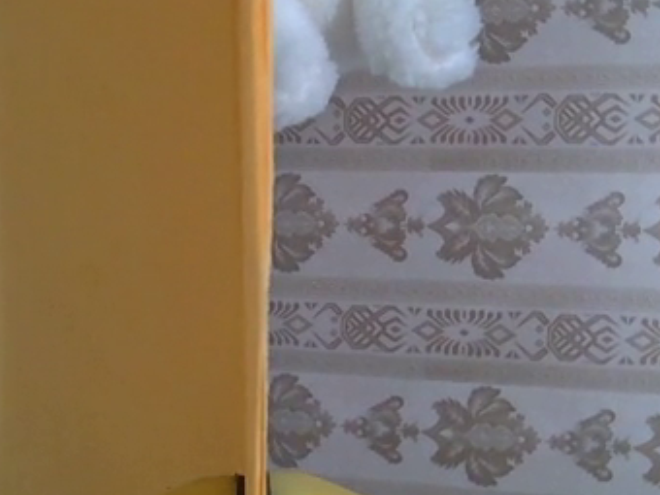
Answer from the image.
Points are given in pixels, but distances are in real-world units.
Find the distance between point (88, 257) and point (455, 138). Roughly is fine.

43 cm

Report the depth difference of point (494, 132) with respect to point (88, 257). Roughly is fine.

40 cm

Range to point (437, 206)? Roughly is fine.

52 cm

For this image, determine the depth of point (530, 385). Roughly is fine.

52 cm

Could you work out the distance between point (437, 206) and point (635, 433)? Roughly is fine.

19 cm

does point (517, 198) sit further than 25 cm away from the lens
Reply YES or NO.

YES

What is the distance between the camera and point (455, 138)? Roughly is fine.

51 cm

